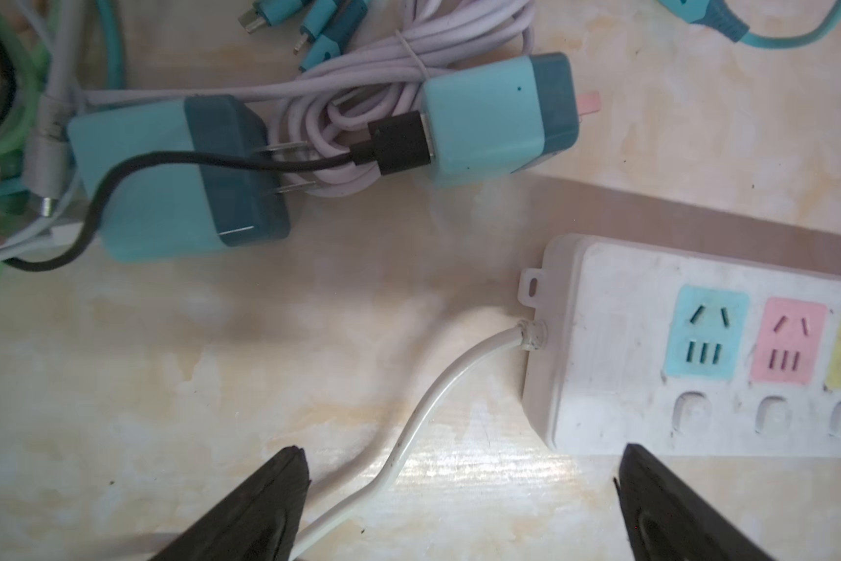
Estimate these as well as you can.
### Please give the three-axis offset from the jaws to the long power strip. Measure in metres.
right: 0.096 m; up: 0.004 m; forward: 0.041 m

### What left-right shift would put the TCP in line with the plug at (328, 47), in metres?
left: 0.044 m

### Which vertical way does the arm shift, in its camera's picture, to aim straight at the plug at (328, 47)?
up

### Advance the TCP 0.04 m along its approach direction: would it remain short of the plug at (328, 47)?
yep

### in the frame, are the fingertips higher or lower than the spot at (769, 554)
higher

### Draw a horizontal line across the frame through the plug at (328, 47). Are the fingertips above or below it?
below

